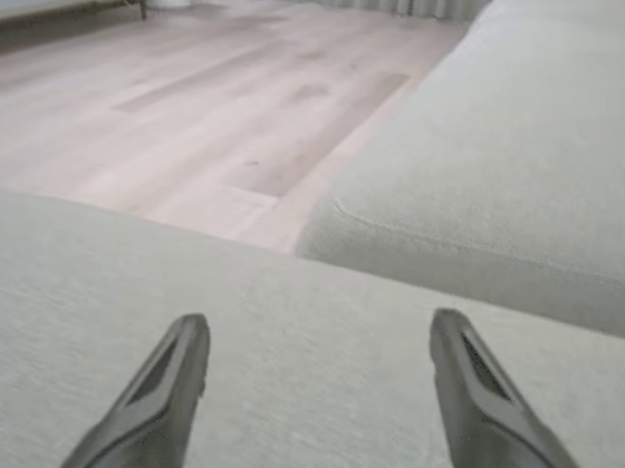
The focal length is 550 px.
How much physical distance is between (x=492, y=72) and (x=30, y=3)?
2.05 metres

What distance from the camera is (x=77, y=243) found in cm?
34.3

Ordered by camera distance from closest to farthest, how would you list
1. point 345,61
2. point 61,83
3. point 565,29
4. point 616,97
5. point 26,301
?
point 26,301, point 616,97, point 565,29, point 61,83, point 345,61

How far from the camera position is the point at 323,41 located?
8.611ft

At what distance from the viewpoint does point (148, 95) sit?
1.82 metres

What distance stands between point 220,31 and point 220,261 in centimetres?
262.7

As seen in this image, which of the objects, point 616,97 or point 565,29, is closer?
point 616,97

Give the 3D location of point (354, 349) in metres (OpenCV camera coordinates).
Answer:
(0.020, 0.056, 0.260)

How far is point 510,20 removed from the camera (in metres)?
1.26

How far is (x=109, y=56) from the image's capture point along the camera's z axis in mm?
2226

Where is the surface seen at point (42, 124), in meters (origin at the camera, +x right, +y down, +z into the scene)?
(-0.753, -0.305, 1.564)

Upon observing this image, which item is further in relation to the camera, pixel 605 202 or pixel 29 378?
pixel 605 202

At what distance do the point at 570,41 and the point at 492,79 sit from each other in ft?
1.13

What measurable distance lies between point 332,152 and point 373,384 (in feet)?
4.17

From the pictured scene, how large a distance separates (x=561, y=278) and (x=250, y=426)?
0.30 m

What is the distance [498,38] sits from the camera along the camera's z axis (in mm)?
1050

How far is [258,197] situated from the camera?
122.7 centimetres

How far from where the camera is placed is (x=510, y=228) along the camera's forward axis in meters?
0.45

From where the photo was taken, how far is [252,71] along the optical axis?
2.12 meters

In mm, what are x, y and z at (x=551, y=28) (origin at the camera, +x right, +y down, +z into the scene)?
(478, -409, 1131)

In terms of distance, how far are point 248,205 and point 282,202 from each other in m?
0.08

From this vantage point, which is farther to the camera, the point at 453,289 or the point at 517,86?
the point at 517,86

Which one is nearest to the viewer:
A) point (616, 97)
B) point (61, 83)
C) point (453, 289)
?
point (453, 289)
